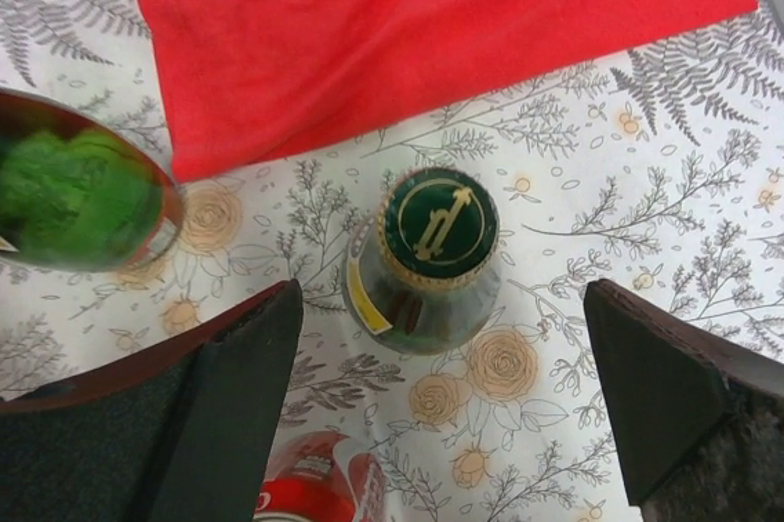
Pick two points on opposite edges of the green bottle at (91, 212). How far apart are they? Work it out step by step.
Physical size ≈ 6.6 cm
Opposite edges: (91, 120), (91, 271)
Size in pixels = 271 - 120 = 151 px
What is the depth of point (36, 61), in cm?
30.7
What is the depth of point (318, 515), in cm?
17.2
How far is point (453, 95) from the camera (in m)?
0.317
